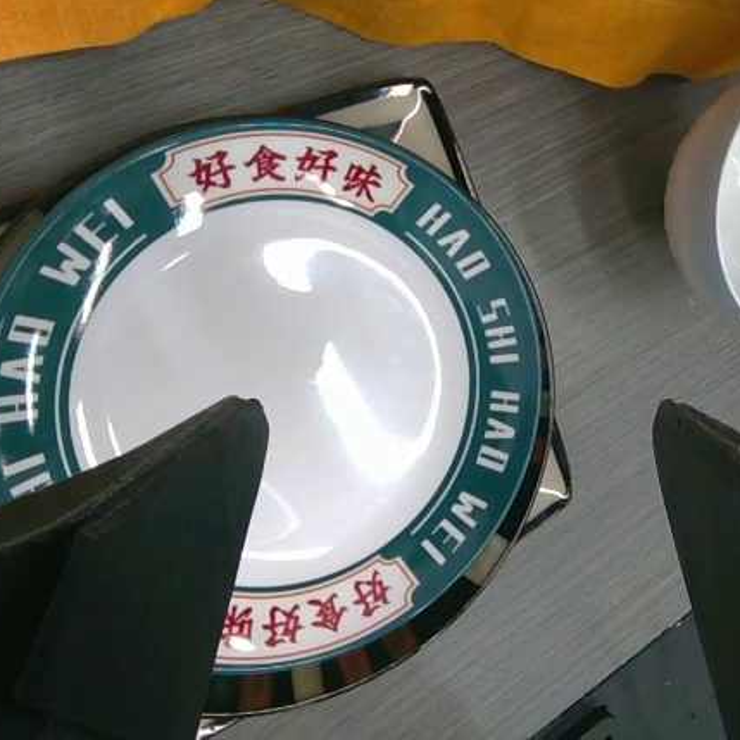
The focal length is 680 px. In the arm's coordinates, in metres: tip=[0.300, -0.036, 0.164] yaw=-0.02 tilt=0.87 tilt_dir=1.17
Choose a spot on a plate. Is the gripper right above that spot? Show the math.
Plate: at (292, 264)
Spot straight below the gripper: (326, 351)
Offset right in the image ≈ -0.013 m
Offset up in the image ≈ 0.034 m
Image right, in the arm's axes = (cos(yaw), sin(yaw)) = (cos(-0.02), sin(-0.02)) = (1.000, -0.020)
Image up, in the arm's axes = (-sin(yaw), cos(yaw)) = (0.020, 1.000)
Move = offset right × image right + offset up × image up = -0.013 × (1.000, -0.020) + 0.034 × (0.020, 1.000) = (-0.012, 0.034) m
New position = tip + move = (0.300, -0.036) + (-0.012, 0.034) = (0.288, -0.002) m
Length of the move = √((-0.012)² + 0.034²) = 0.036 m
Lined up (within 0.02 m)? 0.036 ≥ 0.02, so no
